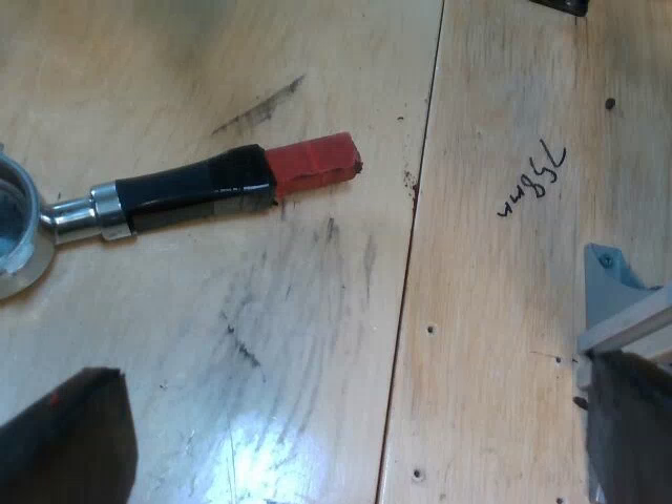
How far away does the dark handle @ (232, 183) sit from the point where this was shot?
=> 30.3 cm
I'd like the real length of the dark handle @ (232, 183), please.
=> 7.1 cm
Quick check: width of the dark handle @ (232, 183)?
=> 2.5 cm
